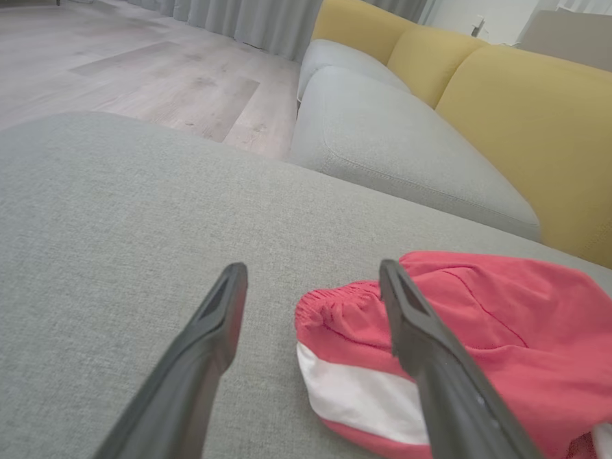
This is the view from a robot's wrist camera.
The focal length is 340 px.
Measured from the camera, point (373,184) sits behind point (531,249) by 19.6cm.
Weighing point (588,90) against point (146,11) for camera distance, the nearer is point (588,90).
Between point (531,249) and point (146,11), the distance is 380.5cm.
